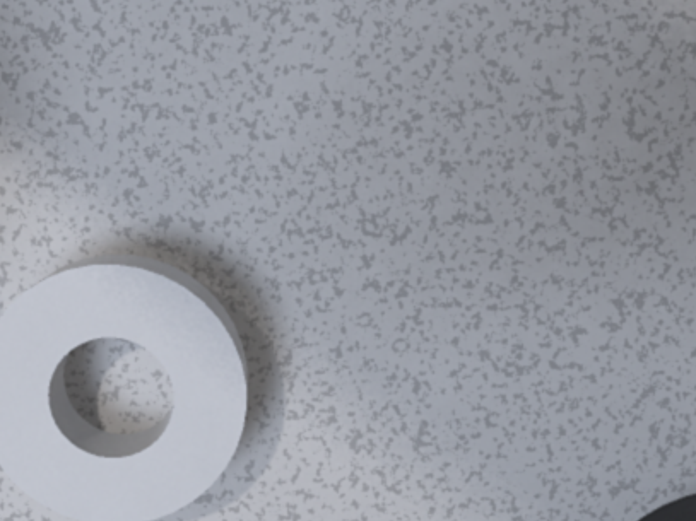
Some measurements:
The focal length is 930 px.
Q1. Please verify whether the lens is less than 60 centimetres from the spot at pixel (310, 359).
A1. yep

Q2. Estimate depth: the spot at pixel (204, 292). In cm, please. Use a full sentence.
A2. The spot at pixel (204, 292) sits 23.9 centimetres from the camera.

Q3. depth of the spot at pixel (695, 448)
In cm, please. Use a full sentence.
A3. The scene depth at the spot at pixel (695, 448) is 26.6 centimetres.

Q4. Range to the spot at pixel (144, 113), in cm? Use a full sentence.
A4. From the lens, the spot at pixel (144, 113) is about 23.9 centimetres away.

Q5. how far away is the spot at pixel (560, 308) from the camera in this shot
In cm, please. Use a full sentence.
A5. From the lens, the spot at pixel (560, 308) is about 25.7 centimetres away.

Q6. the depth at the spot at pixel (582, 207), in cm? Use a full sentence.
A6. The range from the camera to the spot at pixel (582, 207) is 25.3 centimetres.

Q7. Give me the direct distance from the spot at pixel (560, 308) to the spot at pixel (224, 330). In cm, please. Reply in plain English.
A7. Straight-line distance, the spot at pixel (560, 308) to the spot at pixel (224, 330): 9.2 centimetres.

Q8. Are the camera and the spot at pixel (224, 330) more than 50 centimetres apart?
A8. nope

